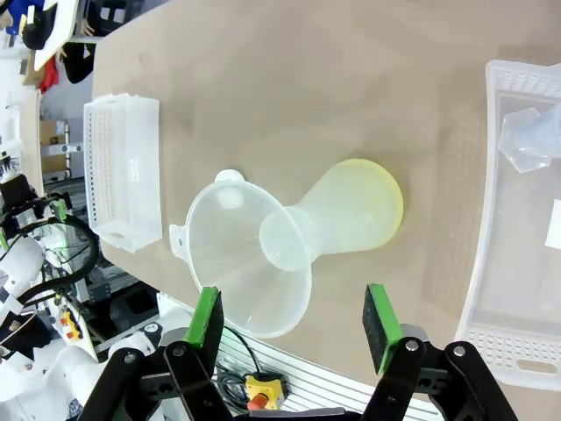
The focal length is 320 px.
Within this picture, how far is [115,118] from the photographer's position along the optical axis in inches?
24.32

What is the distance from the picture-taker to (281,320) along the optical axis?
0.604 ft

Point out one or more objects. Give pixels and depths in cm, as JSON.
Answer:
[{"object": "funnel", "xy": [250, 267], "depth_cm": 23.0}]

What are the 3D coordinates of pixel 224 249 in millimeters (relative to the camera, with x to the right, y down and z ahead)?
(-42, 25, 224)

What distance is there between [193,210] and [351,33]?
0.925 ft

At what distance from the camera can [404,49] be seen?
0.298 m

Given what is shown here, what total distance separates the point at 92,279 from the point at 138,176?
5.026 ft

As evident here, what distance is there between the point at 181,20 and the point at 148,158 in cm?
25.8

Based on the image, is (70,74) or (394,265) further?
(70,74)

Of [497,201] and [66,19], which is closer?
[497,201]

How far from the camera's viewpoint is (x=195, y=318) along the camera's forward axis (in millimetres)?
115

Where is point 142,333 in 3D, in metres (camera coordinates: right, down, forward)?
(-0.361, 0.305, 0.716)

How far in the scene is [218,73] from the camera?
1.453 feet

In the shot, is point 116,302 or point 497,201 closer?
point 497,201

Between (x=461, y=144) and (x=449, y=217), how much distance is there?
0.079 meters

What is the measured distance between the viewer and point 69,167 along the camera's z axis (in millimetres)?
2999

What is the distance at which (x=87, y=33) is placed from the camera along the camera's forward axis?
1.463 metres

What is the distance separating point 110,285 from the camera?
1699 mm
